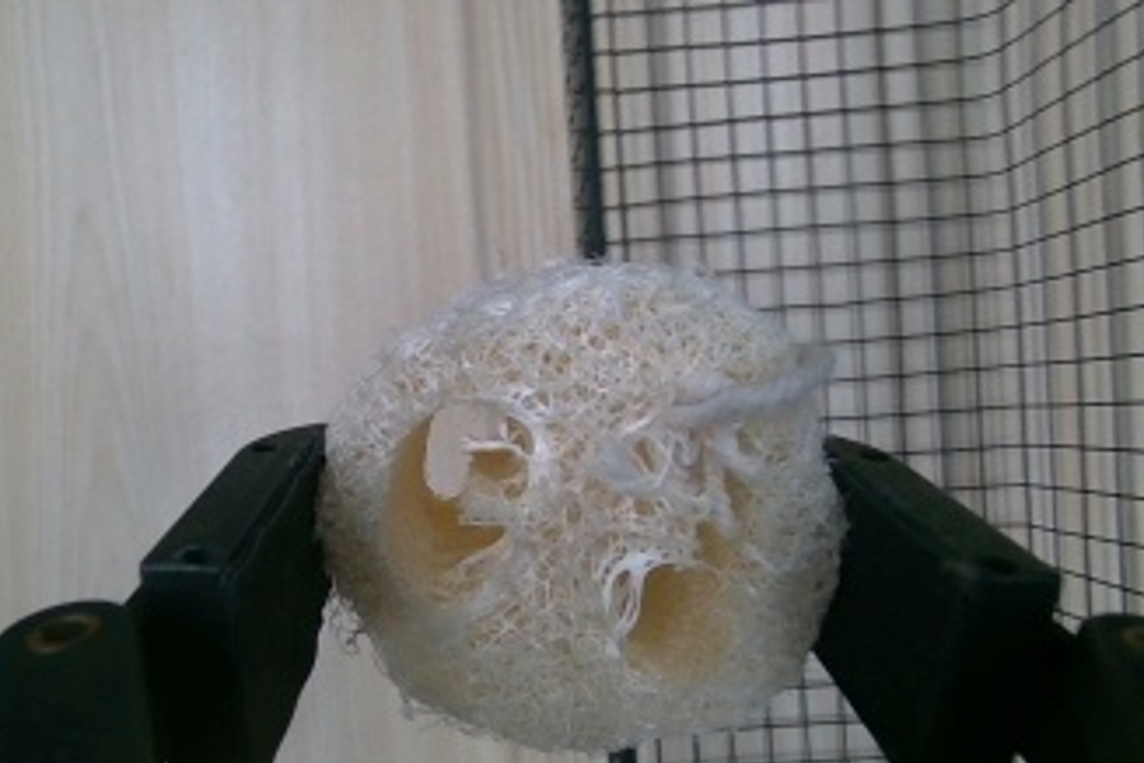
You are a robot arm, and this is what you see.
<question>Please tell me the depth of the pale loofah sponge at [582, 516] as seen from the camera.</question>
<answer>Estimated at 71 mm.</answer>
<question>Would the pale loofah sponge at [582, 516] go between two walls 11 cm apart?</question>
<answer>Yes.</answer>
